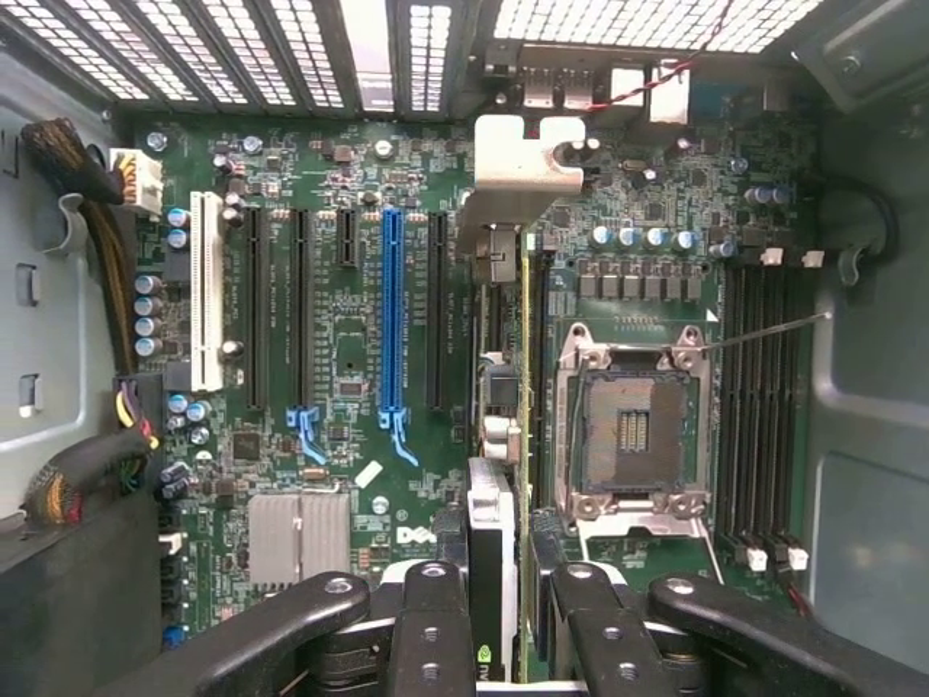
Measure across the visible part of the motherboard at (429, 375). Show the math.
Physical size ≈ 26.2 cm
Endpoints: (164, 376), (723, 374)
Size in pixels = √((723 − 164)² + (376 − 374)²) = 559 px
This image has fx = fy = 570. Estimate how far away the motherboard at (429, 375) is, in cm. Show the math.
Depth = focal length × physical size / size in pixels = 570 × 26.2 / 559 = 26.7 cm
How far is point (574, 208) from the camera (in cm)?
26.9
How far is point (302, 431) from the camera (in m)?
0.249
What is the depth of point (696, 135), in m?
0.272
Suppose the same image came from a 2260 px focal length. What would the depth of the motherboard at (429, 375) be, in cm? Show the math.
Depth = focal length × physical size / size in pixels = 2260 × 26.2 / 559 = 105.9 cm
